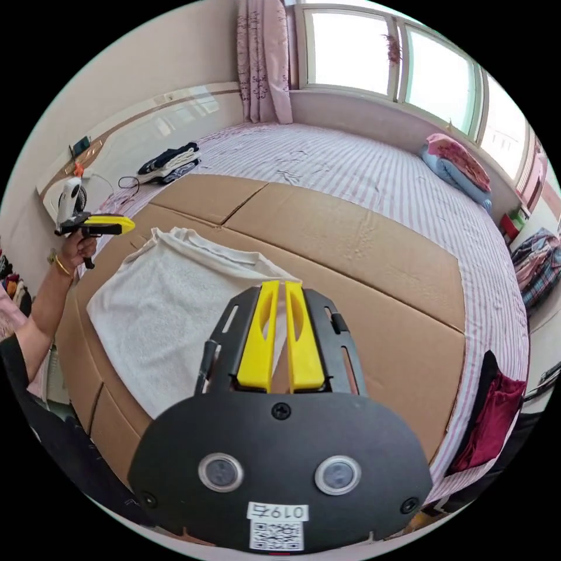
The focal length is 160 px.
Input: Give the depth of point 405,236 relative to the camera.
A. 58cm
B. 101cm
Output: A
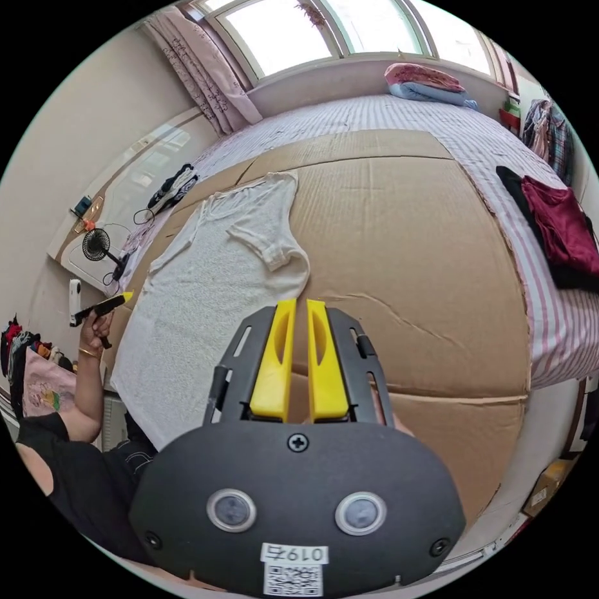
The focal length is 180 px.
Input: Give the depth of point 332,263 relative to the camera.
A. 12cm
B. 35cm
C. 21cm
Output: B
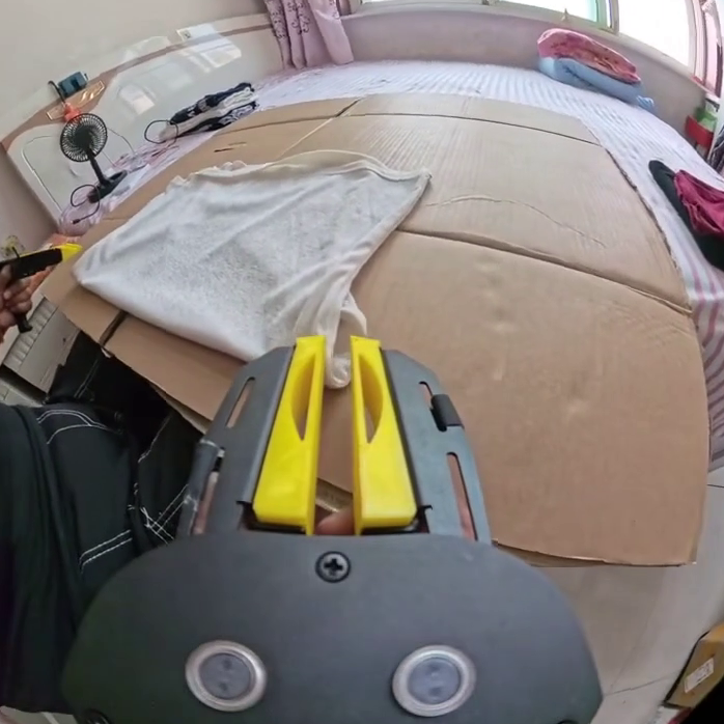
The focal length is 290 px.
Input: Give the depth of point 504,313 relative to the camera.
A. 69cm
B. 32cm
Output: B
